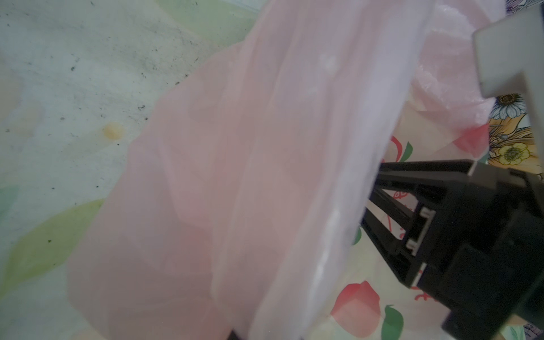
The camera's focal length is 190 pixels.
Work out which of point (78, 50) and point (203, 25) is closer to the camera.
[A] point (203, 25)
[B] point (78, 50)
B
Tell me how far into the scene point (65, 304) sits, measured from the camera.
[A] 21.6 cm
[B] 10.8 cm
B
How long would a straight line from point (96, 151) to point (111, 243) be?
[A] 2.9 cm
[B] 5.8 cm
B
Distance, point (203, 25) to point (112, 280)?
[A] 21.0 cm
[B] 12.0 cm
[C] 6.9 cm
A
What is the distance between the camera and point (96, 151)?
[A] 12.8 cm
[B] 6.2 cm
A
